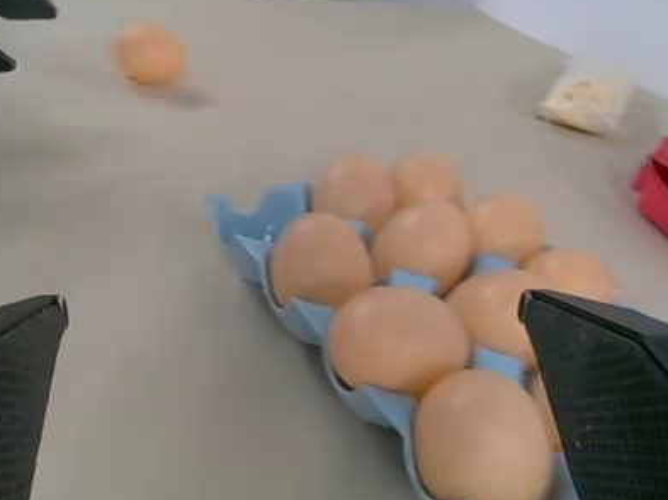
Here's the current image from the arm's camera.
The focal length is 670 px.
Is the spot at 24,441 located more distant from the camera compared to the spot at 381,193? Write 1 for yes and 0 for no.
0

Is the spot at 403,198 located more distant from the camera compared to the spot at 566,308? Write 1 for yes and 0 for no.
1

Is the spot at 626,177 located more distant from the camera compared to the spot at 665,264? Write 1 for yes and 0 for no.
1

